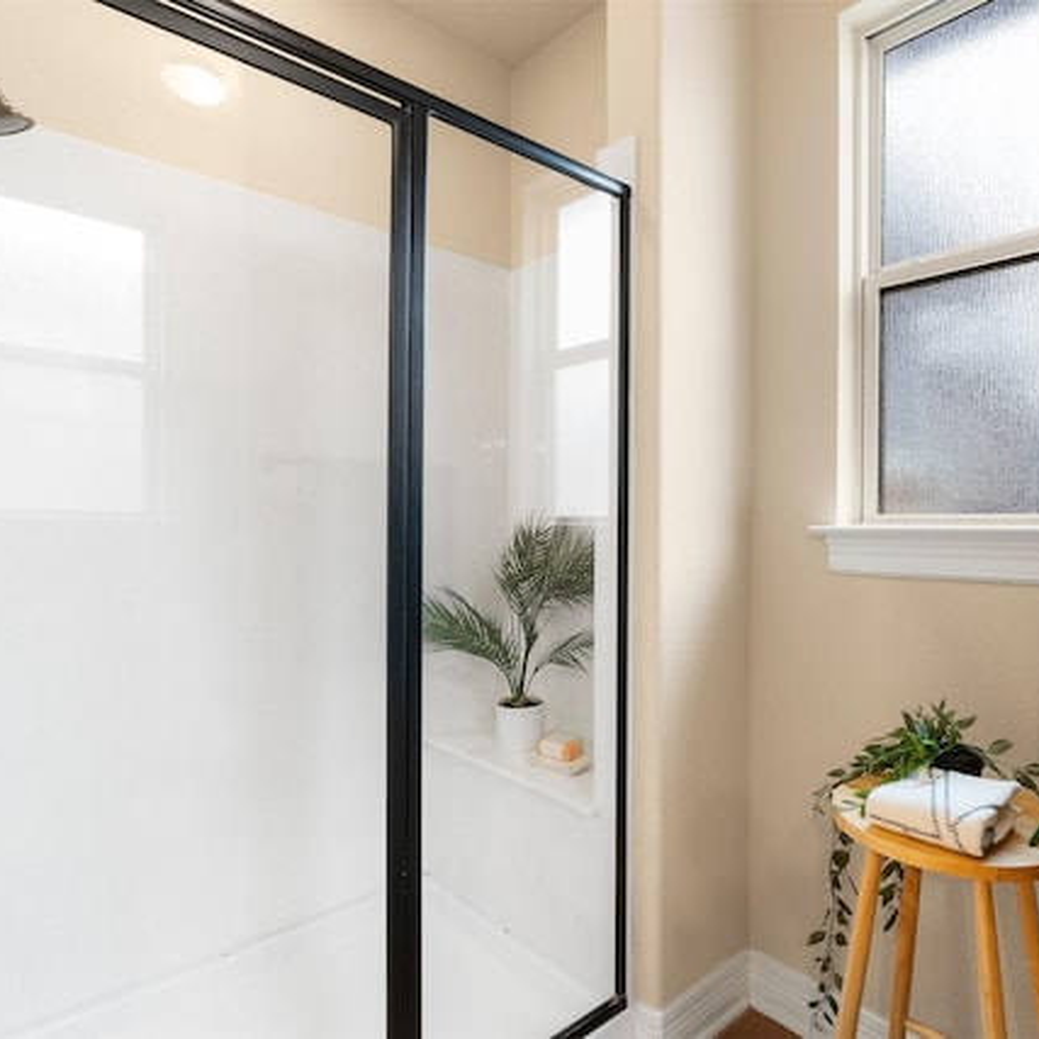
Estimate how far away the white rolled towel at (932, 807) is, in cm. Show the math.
Edge pixels: (865, 799), (1014, 822)
Real size ~ 20.9 cm
Apparent size = sqrt((1014 - 865)**2 + (822 - 799)**2) = 151 px
Focal length ~ 730 px
Distance from the camera = focal length * real size / apparent size = 730 * 20.9 / 151 = 101.0 cm
